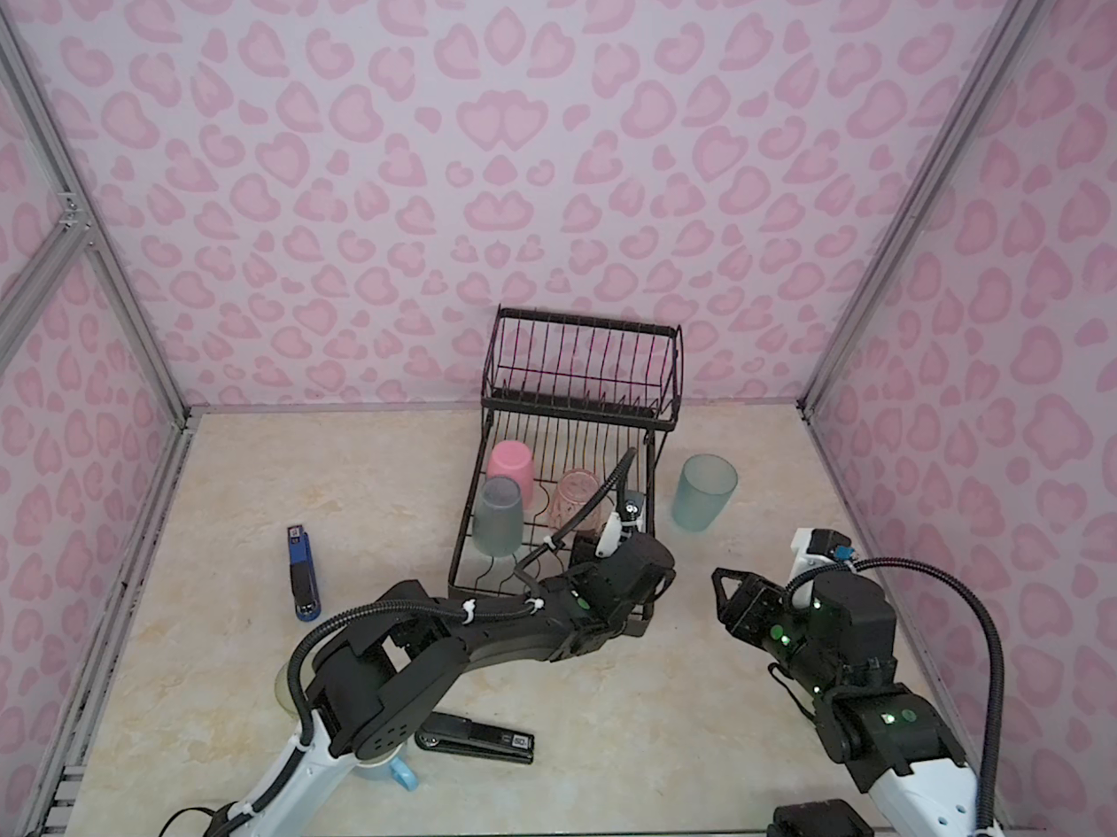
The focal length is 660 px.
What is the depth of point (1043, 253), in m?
0.781
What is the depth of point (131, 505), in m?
1.127
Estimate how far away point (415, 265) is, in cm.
104.3
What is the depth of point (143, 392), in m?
1.161
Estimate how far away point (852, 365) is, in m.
1.147
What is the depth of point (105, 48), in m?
0.809
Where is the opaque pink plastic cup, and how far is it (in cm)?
(513, 459), 99.0 cm
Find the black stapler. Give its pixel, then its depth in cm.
(436, 730), 80.6 cm
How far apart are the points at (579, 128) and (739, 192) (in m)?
0.257
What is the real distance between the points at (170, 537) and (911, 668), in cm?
111.3
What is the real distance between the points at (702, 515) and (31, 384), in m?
0.974
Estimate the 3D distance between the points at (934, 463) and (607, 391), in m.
0.512
